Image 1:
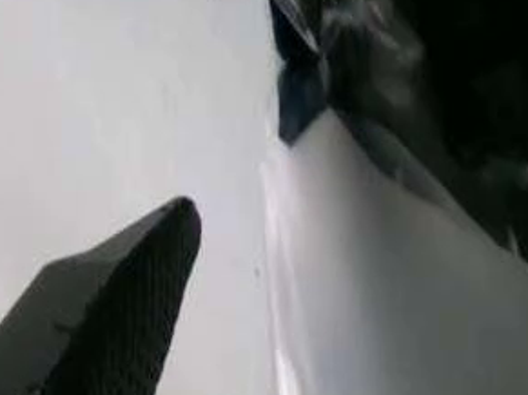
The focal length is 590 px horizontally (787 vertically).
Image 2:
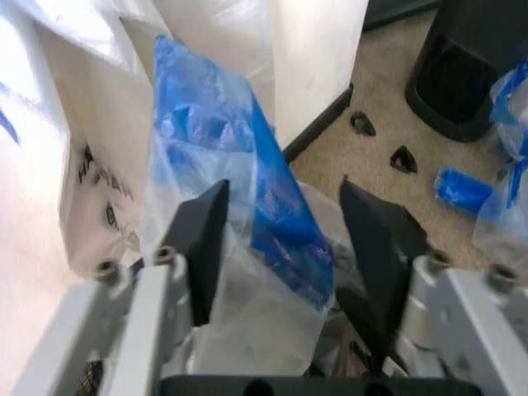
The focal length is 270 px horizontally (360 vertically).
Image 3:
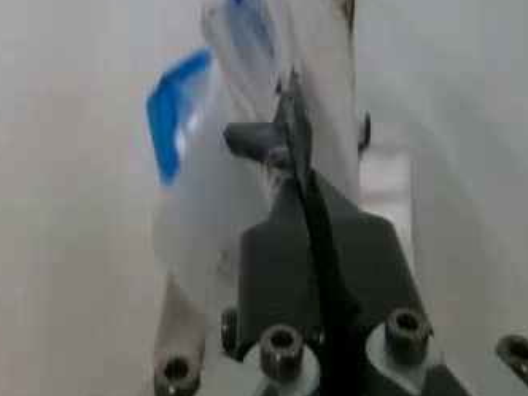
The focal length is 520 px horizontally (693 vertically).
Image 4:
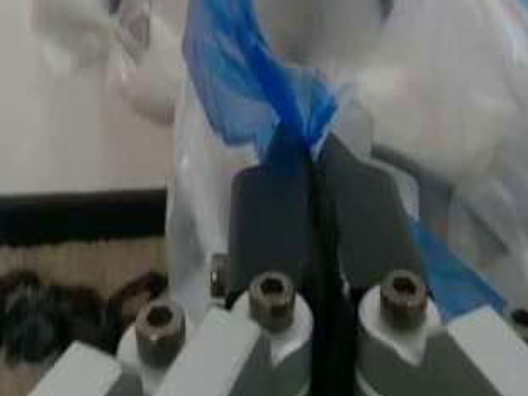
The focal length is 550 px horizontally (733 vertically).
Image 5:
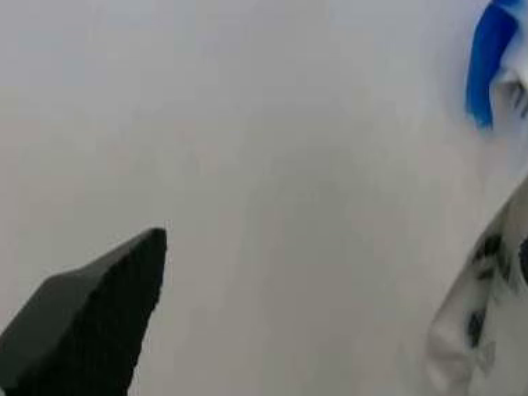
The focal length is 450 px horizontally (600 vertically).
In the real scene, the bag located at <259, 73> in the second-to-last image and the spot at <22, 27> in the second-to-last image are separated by 35.1 cm, point to point.
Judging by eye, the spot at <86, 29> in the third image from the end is 66.6 cm from the camera.
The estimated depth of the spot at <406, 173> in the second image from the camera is 65.5 cm.
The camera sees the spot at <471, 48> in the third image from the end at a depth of 55.9 cm.
